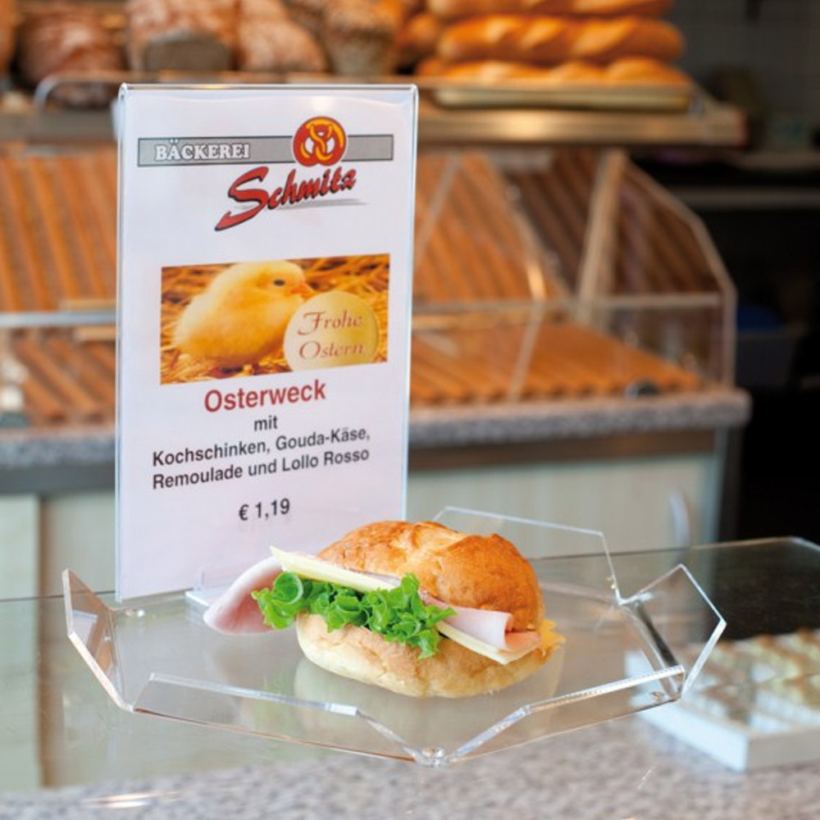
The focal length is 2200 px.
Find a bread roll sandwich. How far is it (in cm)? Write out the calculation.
Position in the image: (404, 610)
Edge pixels: (217, 603), (552, 625)
Size in the image = √((552 − 217)² + (625 − 603)²) = 336 px
Physical size ≈ 13.3 cm
Depth = focal length × physical size ÷ size in the image = 2200 × 13.3 ÷ 336 = 87.1 cm
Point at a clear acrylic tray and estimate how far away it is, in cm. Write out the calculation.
Position in the image: (384, 720)
Edge pixels: (98, 676), (713, 641)
Size in the image = √((713 − 98)² + (676 − 641)²) = 616 px
Physical size ≈ 24.8 cm
Depth = focal length × physical size ÷ size in the image = 2200 × 24.8 ÷ 616 = 88.6 cm
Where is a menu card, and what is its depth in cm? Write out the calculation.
Position in the image: (260, 323)
Edge pixels: (227, 581), (284, 89)
Size in the image = √((284 − 227)² + (581 − 89)²) = 495 px
Physical size ≈ 20.8 cm
Depth = focal length × physical size ÷ size in the image = 2200 × 20.8 ÷ 495 = 92.4 cm
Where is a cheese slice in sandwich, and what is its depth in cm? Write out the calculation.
Position in the image: (455, 628)
Edge pixels: (271, 549), (534, 648)
Size in the image = √((534 − 271)² + (648 − 549)²) = 281 px
Physical size ≈ 11.0 cm
Depth = focal length × physical size ÷ size in the image = 2200 × 11.0 ÷ 281 = 86.1 cm
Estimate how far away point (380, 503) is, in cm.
98.1
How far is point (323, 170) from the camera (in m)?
0.92
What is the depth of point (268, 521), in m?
0.95
